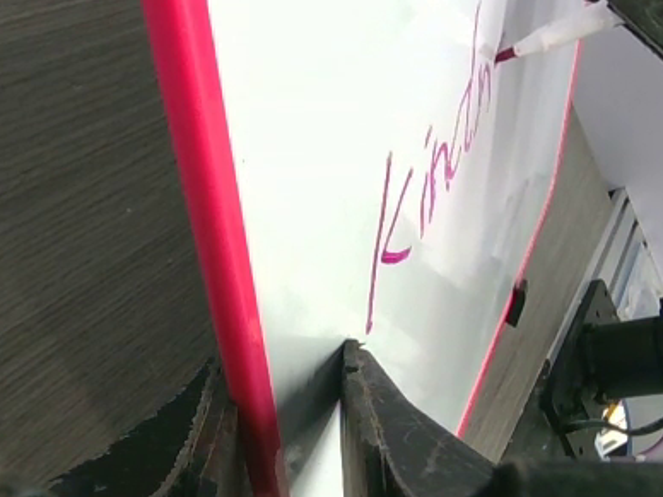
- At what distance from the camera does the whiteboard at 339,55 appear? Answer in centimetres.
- Around 11.7 centimetres.
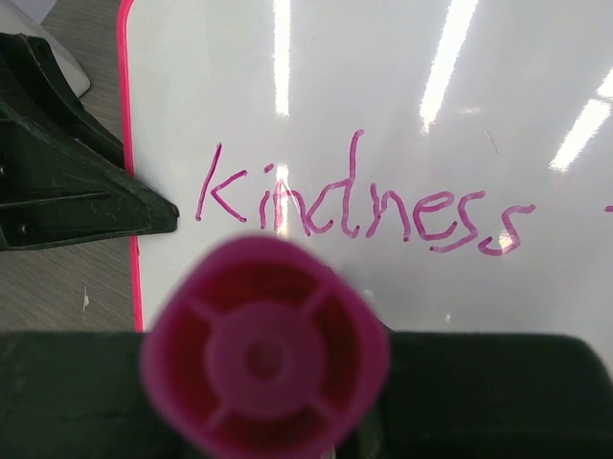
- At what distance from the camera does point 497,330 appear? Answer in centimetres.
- Around 15.7 centimetres.
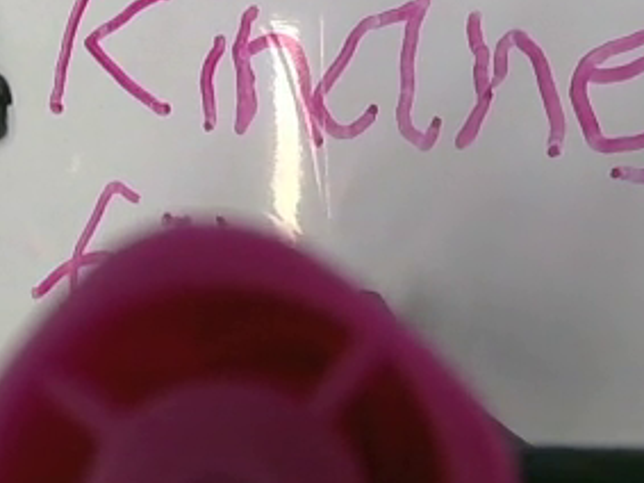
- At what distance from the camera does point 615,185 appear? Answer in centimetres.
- Around 15.0 centimetres.
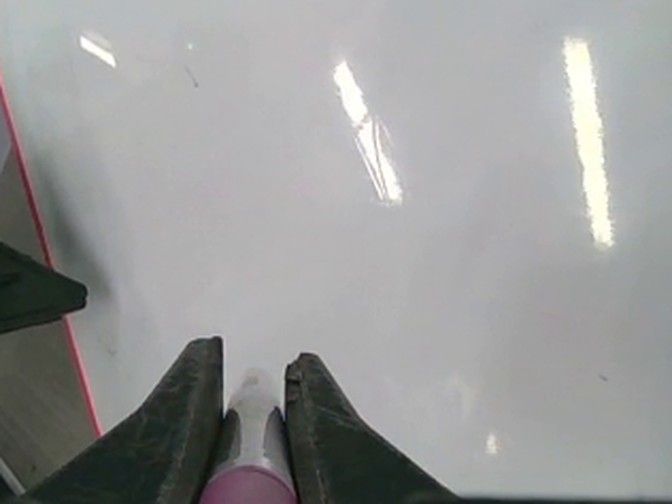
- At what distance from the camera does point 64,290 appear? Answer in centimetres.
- Around 44.3 centimetres.
